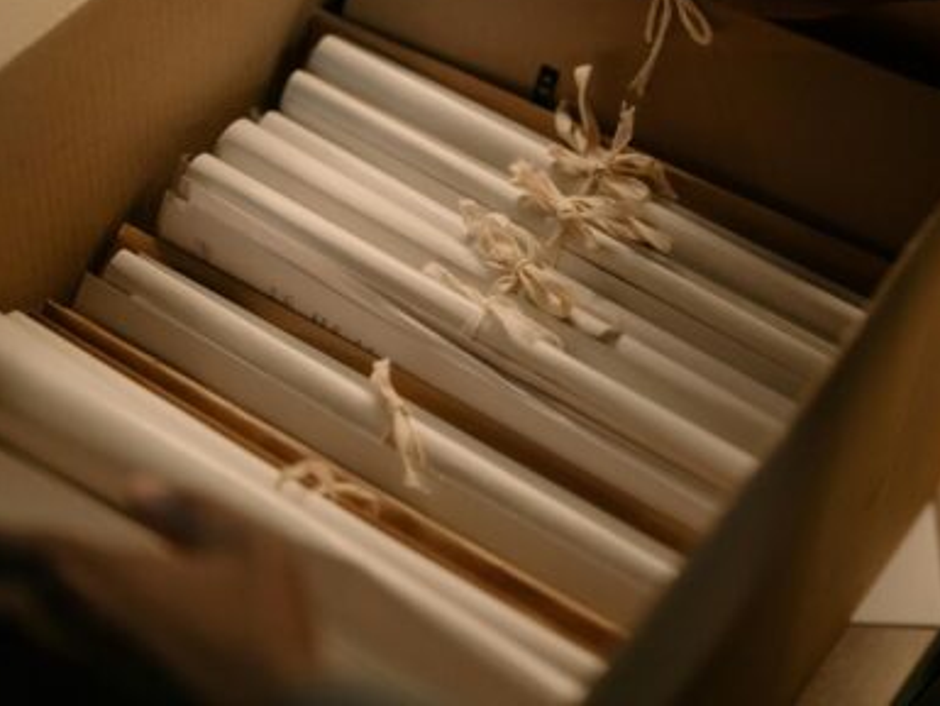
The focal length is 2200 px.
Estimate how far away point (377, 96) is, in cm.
111.8
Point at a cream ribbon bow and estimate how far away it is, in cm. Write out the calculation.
Pixel: (584, 213)
Opposite edges: (511, 179), (670, 250)
Size in pixels = √((670 − 511)² + (250 − 179)²) = 174 px
Actual size ≈ 8.3 cm
Depth = focal length × actual size / size in pixels = 2200 × 8.3 / 174 = 104.9 cm
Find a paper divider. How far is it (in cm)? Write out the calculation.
Pixel: (411, 392)
Opposite edges: (123, 230), (694, 543)
Size in pixels = √((694 − 123)² + (543 − 230)²) = 651 px
Actual size ≈ 29.7 cm
Depth = focal length × actual size / size in pixels = 2200 × 29.7 / 651 = 100.4 cm
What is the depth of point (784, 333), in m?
1.02
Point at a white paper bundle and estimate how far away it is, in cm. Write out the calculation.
Pixel: (360, 438)
Opposite edges: (91, 282), (658, 589)
Size in pixels = √((658 − 91)² + (589 − 282)²) = 645 px
Actual size ≈ 28.9 cm
Depth = focal length × actual size / size in pixels = 2200 × 28.9 / 645 = 98.6 cm
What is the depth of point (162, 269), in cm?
104.6
